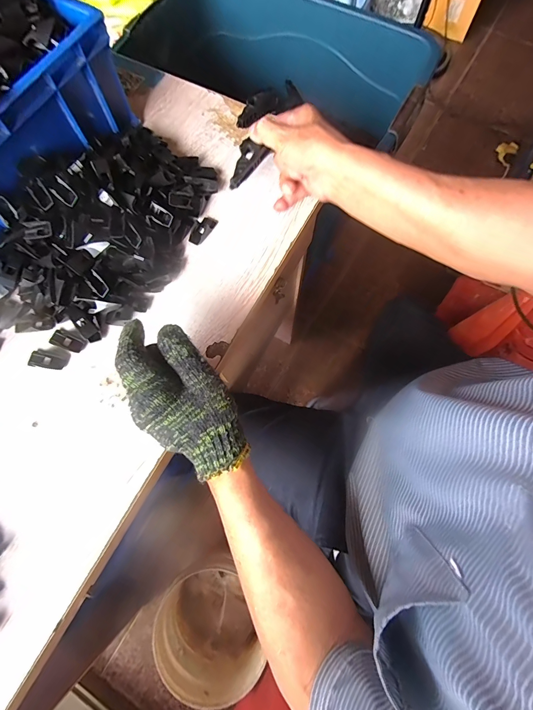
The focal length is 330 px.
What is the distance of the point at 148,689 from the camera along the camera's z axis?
0.928 m

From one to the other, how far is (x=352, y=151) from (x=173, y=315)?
25.9cm

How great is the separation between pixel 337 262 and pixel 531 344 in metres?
0.651

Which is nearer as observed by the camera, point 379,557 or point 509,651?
point 509,651

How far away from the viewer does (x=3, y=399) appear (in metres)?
0.361

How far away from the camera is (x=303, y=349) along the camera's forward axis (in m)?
1.173

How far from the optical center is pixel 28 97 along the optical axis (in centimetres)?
33.7

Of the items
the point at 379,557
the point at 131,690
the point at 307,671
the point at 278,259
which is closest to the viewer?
the point at 307,671

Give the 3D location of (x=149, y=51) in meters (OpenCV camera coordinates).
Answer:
(-0.227, -0.590, 0.636)

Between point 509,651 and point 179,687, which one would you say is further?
point 179,687

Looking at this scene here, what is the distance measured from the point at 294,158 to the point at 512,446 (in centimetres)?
33.4

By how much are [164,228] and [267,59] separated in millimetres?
664

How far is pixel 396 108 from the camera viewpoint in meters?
0.712

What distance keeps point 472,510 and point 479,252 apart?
226 millimetres

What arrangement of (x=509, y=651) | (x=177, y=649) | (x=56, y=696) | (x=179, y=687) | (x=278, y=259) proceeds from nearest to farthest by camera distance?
(x=509, y=651), (x=278, y=259), (x=56, y=696), (x=179, y=687), (x=177, y=649)

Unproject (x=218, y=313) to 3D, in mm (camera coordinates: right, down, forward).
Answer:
(-57, -48, 386)

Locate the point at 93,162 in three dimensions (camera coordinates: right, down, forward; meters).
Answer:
(-0.203, -0.227, 0.384)

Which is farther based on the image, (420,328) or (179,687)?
(420,328)

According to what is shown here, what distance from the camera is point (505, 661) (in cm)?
17.3

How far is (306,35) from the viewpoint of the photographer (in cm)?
69.1

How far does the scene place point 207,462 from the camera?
295 millimetres

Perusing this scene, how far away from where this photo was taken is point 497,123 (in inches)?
59.29

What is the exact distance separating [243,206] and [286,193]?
0.061 meters
